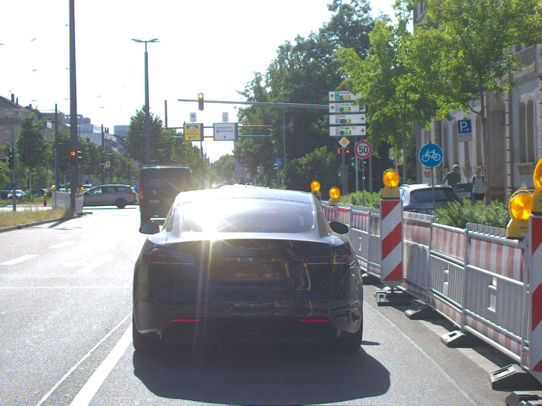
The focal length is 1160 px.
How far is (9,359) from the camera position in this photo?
9.81 metres

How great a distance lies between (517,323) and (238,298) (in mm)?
2189

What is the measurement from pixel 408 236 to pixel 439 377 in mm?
5605

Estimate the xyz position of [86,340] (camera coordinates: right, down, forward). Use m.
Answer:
(-1.75, 1.30, 10.98)

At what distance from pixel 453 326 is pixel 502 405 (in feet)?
14.2

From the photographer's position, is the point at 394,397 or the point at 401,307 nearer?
the point at 394,397

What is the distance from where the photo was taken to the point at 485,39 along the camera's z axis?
86.8 ft

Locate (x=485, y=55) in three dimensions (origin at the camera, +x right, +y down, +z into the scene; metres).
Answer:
(4.89, -3.34, 26.37)

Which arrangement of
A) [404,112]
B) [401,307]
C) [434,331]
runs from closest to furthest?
[434,331] → [401,307] → [404,112]

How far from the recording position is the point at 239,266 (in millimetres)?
8998

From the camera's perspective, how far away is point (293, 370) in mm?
9304

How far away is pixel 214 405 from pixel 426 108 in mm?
29592

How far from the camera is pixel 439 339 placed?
11.2m

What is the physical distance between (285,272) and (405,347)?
2179 millimetres

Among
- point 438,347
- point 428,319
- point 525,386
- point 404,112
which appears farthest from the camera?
point 404,112

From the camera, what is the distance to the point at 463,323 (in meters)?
11.1

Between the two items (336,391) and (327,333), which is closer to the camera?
(336,391)

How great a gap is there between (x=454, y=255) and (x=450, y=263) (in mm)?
199

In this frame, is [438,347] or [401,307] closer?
[438,347]

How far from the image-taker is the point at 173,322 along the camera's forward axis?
8.85 metres

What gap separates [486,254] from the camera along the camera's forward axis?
10.2m

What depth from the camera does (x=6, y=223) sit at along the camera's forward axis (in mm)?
36701

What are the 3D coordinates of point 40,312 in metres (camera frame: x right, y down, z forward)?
(-2.63, 1.24, 13.26)
